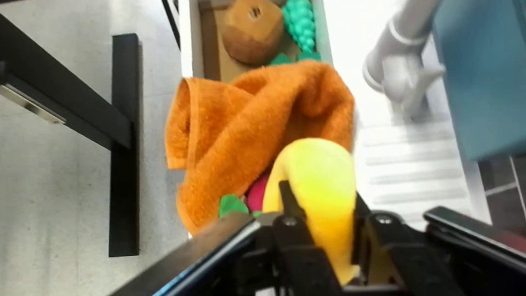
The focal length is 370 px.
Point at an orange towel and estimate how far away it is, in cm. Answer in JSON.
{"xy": [234, 122], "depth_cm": 33.2}
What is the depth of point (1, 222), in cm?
107.8
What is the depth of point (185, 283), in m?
0.094
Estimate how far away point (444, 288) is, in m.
0.087
